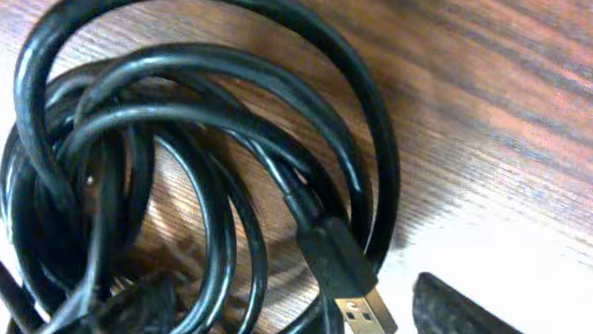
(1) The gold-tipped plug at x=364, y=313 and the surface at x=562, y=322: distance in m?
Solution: 0.077 m.
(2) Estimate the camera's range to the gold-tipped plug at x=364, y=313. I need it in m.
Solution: 0.083 m.
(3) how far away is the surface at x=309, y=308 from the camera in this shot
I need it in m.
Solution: 0.112 m.
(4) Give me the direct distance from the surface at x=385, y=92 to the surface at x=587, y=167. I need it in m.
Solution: 0.062 m.
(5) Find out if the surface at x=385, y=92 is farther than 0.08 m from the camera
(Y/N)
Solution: Y.
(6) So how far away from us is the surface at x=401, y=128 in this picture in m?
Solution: 0.098 m.
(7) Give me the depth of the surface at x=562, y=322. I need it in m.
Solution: 0.107 m.
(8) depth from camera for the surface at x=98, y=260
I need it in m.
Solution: 0.098 m.
